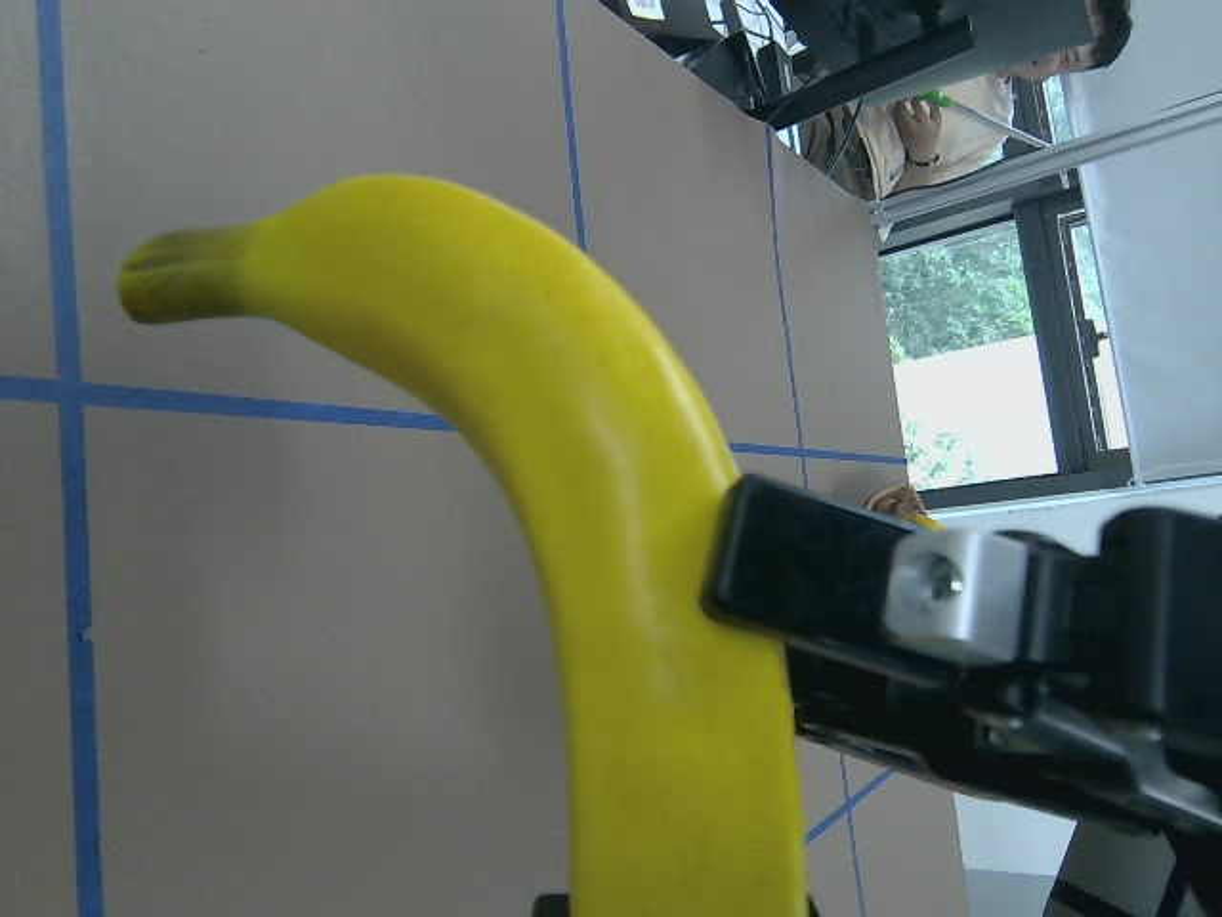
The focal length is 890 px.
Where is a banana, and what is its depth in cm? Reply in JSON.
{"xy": [426, 281], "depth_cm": 15.7}
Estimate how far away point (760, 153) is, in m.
1.06
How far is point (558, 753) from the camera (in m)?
0.61
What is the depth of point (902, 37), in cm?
114.5
